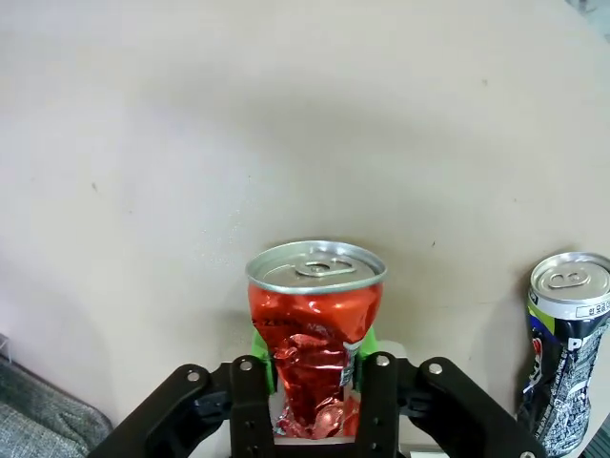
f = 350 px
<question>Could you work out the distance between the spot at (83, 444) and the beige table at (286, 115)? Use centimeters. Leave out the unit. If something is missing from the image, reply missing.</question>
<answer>21.5</answer>
